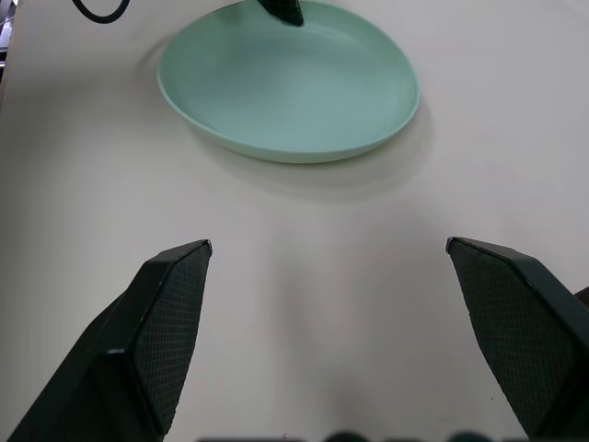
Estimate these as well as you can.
the spot at pixel x=335, y=226 farther than the spot at pixel x=301, y=400 by: 5.6 centimetres
the spot at pixel x=201, y=18 farther than the spot at pixel x=374, y=334 by: 11.7 centimetres
the spot at pixel x=251, y=284 depth value: 19.0 centimetres
the spot at pixel x=311, y=285 depth estimate: 19.2 centimetres
